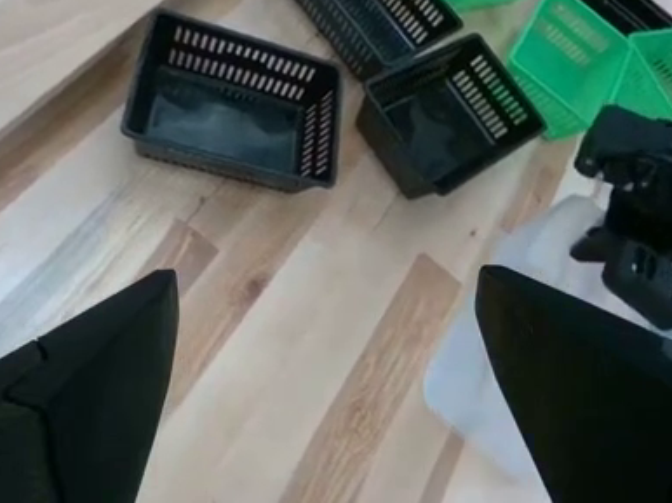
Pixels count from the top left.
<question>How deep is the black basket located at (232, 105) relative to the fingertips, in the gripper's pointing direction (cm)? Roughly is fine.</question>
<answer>Around 38 cm</answer>
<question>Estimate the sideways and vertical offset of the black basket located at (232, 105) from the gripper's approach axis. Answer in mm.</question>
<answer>Left by 48 mm and down by 36 mm</answer>
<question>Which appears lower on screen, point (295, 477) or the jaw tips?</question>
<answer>Point (295, 477)</answer>
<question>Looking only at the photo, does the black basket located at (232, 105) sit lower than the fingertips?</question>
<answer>No</answer>
